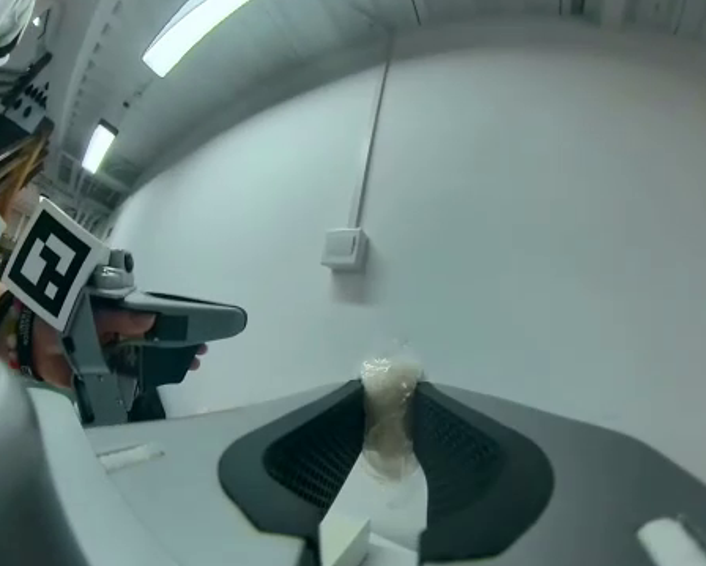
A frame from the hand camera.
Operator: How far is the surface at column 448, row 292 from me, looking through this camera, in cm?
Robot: The depth is 41.9 cm.
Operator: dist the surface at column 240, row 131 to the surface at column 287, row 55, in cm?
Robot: They're about 55.1 cm apart.
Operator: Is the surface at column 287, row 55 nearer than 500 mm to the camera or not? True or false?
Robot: False.
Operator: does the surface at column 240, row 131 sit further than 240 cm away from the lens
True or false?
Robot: False.
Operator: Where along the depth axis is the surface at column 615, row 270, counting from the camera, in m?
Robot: Approximately 0.275 m.
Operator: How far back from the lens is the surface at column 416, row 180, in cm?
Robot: Close to 51.3 cm.
